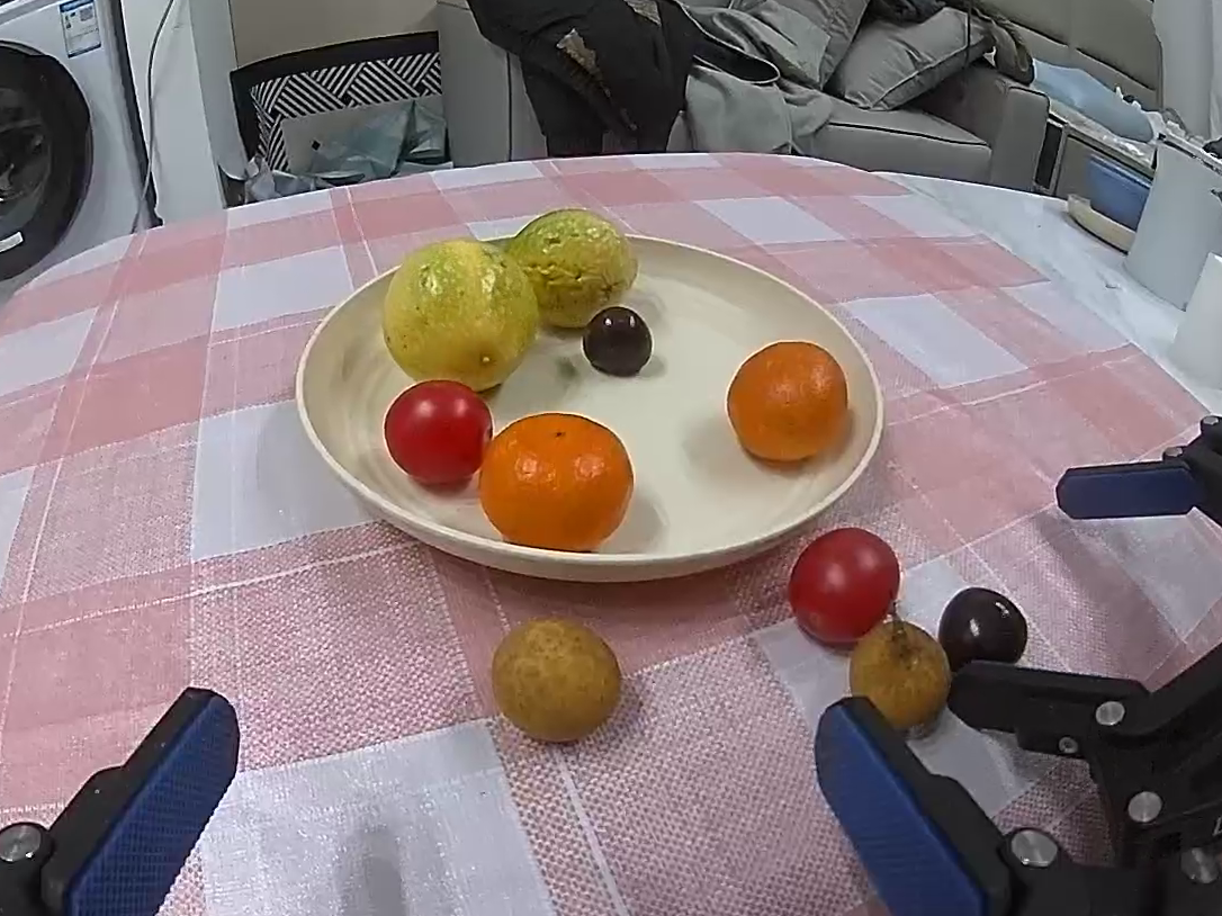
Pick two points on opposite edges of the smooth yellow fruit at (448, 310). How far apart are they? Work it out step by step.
Real span ≈ 5.1 cm
Edges: (384, 300), (537, 325)
Span in the image = √((537 - 384)² + (325 - 300)²) = 155 px
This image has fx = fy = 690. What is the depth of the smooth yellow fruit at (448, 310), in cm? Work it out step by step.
Distance from the camera = focal length · real span / span in the image = 690 · 5.1 / 155 = 22.7 cm
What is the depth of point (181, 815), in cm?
8.7
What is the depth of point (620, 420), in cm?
23.3
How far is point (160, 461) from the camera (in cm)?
22.8
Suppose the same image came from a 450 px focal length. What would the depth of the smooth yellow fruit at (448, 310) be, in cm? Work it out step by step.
Distance from the camera = focal length · real span / span in the image = 450 · 5.1 / 155 = 14.8 cm
